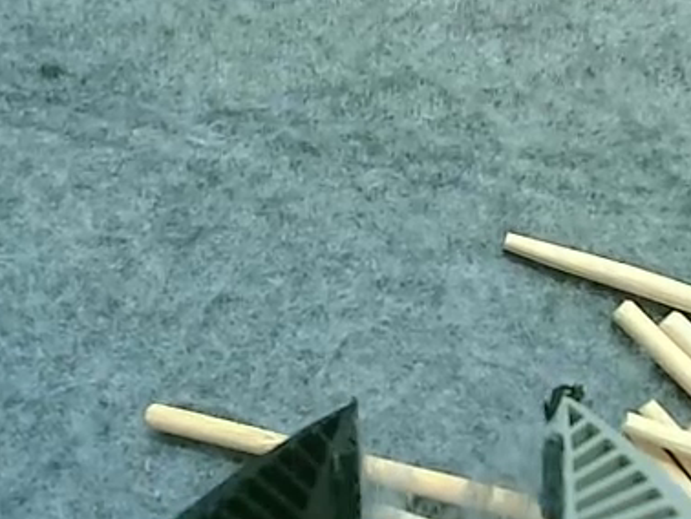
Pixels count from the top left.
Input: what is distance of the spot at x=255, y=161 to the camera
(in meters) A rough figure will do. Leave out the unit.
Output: 0.19
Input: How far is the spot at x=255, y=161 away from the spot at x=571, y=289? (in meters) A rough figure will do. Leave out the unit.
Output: 0.08
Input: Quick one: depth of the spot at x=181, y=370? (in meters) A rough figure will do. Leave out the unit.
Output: 0.18
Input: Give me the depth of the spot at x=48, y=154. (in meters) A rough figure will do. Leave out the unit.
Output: 0.20
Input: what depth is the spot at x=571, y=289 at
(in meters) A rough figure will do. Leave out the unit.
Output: 0.18
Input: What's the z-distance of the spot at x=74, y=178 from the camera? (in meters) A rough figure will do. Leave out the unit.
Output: 0.20
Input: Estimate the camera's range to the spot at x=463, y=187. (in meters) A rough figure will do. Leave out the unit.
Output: 0.19
